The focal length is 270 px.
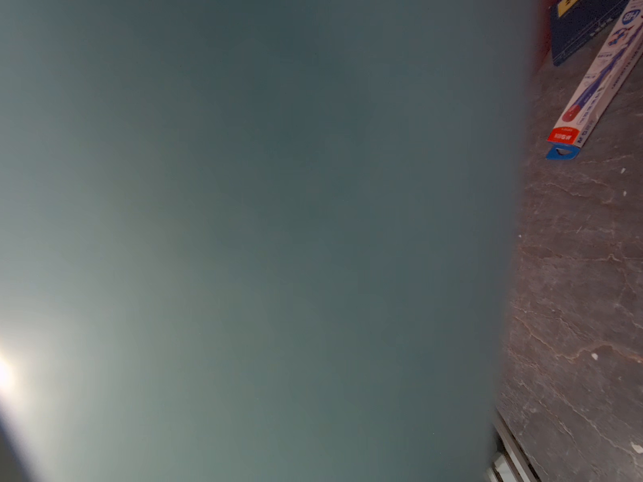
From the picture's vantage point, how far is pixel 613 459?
0.934 ft

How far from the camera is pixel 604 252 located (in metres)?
0.337

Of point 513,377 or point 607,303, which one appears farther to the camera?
point 513,377

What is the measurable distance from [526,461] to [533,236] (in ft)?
0.951

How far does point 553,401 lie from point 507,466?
111 millimetres

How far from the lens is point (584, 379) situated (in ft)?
1.065

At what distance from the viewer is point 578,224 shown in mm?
374

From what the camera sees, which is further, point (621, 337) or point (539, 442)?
point (539, 442)

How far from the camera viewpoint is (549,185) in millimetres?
432

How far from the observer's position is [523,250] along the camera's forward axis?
445mm

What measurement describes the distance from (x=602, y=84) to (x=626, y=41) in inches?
1.98

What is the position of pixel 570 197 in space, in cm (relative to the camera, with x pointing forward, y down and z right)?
(39.4, -5.9, 35.5)

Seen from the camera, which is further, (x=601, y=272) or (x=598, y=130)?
(x=598, y=130)

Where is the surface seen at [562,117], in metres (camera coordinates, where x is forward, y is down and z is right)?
(0.420, -0.177, 0.368)

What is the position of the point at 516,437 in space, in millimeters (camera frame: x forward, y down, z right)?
(380, 250, 265)

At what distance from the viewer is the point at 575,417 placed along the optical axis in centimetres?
32.4

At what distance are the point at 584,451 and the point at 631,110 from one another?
1.264 ft

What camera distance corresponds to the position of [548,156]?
443 mm

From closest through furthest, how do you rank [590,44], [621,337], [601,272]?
[621,337]
[601,272]
[590,44]

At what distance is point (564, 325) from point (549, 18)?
51.8 centimetres

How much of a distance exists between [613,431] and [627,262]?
6.64 inches

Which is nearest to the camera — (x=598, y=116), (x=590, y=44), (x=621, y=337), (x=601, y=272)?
(x=621, y=337)

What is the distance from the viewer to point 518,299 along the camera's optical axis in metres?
0.433
